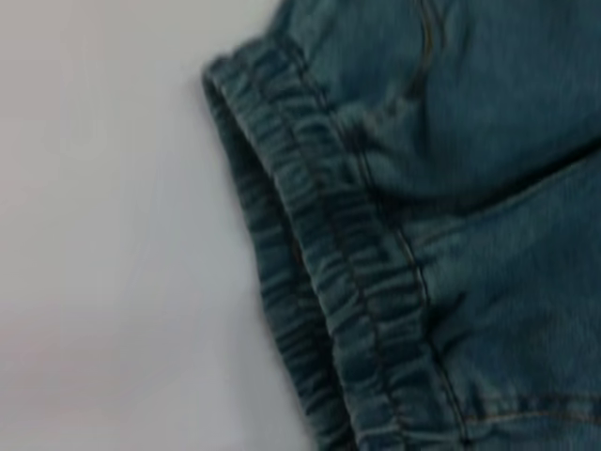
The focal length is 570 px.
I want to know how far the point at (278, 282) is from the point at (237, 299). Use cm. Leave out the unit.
1.9
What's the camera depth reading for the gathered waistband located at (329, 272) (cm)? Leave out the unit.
23.0
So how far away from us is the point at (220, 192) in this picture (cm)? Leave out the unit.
25.3
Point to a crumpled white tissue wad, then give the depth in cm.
Not in view.
